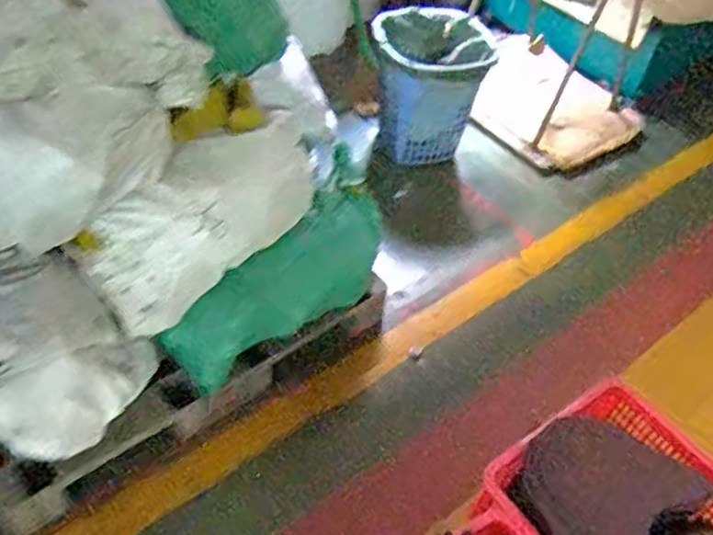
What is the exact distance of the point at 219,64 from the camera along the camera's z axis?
1.369 m

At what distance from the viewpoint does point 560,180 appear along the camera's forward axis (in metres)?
2.344

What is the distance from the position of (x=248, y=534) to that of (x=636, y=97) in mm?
2054

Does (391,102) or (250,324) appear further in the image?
(391,102)

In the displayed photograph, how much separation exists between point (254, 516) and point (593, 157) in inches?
63.45

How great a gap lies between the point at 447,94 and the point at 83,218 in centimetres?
124.2

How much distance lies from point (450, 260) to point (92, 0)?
1.250 m

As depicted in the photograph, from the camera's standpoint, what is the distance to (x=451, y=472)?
1.799 metres

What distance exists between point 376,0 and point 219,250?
172.5cm

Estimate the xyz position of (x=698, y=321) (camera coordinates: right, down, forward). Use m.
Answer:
(1.009, 0.158, 1.970)

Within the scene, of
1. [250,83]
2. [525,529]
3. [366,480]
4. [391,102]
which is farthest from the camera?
[391,102]

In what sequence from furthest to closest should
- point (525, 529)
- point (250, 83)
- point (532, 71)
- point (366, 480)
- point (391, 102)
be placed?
1. point (532, 71)
2. point (391, 102)
3. point (366, 480)
4. point (250, 83)
5. point (525, 529)

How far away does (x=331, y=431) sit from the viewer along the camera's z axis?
1.683 meters

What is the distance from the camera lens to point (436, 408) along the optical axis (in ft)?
6.019

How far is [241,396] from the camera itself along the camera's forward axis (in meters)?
1.555

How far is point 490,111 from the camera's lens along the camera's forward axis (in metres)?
2.676

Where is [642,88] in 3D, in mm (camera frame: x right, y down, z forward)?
(1066, -666, 2489)

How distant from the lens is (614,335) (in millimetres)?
1925

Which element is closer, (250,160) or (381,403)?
(250,160)

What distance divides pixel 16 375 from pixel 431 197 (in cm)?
134.0

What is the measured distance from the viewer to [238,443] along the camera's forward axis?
1.557 m

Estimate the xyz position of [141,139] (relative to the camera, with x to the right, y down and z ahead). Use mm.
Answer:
(-404, -240, 1253)

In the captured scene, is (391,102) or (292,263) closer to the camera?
(292,263)
